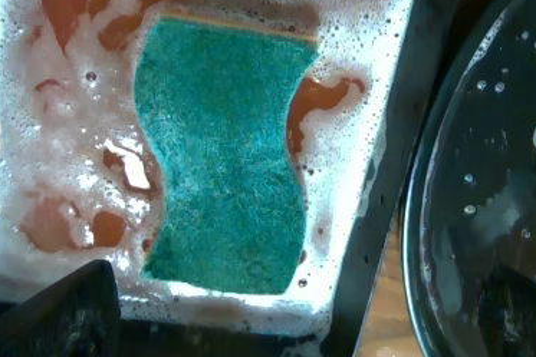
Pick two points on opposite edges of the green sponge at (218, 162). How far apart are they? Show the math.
Real size: about 11.5 cm
Endpoints: (209, 289), (228, 27)
Apparent size = sqrt((228 - 209)^2 + (289 - 27)^2) = 263 px
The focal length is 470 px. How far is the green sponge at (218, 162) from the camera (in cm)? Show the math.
Distance = focal length * real size / apparent size = 470 * 11.5 / 263 = 20.6 cm
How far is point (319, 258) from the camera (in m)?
0.236
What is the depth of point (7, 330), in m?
0.064
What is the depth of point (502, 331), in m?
0.087
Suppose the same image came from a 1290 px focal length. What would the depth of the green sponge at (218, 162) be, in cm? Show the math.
Distance = focal length * real size / apparent size = 1290 * 11.5 / 263 = 56.4 cm
